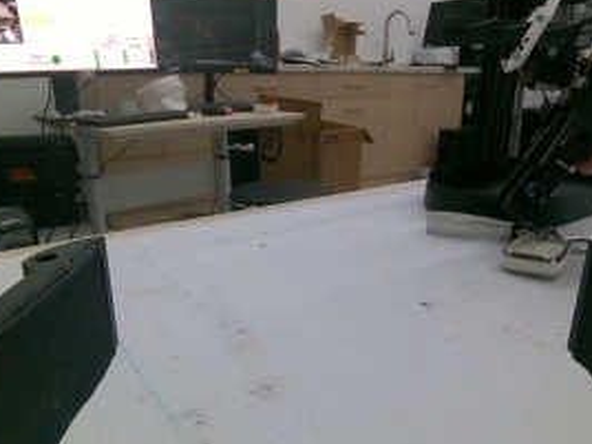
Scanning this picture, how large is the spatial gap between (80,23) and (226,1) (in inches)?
21.05

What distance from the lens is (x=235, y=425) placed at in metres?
0.205

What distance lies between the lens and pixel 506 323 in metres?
0.299

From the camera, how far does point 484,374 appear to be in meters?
0.244

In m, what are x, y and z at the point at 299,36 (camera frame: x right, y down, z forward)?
(0.019, -1.030, 2.682)

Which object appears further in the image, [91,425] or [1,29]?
[1,29]

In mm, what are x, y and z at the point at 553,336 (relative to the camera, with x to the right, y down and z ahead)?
(153, 68, 282)

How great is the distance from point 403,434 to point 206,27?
1.680 m

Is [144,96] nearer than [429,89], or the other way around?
[144,96]

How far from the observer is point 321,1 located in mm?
2688

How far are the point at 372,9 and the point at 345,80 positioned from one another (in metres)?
0.623

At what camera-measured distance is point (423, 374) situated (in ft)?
0.801

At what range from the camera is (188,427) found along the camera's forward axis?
203 millimetres

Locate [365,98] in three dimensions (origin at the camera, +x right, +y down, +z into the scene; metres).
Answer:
(0.379, -0.672, 2.625)

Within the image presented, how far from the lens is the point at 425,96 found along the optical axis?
283.4 cm

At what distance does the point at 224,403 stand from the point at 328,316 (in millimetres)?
105

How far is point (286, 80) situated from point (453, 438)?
2.290m

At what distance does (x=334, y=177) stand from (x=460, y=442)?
1.849m

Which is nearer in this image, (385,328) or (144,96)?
(385,328)

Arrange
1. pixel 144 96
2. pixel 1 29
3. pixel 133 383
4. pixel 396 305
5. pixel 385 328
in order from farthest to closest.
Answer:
pixel 144 96 → pixel 1 29 → pixel 396 305 → pixel 385 328 → pixel 133 383

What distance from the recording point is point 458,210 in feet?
1.642

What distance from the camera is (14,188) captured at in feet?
6.217

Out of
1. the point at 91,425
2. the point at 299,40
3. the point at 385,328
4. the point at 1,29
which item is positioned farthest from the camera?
the point at 299,40
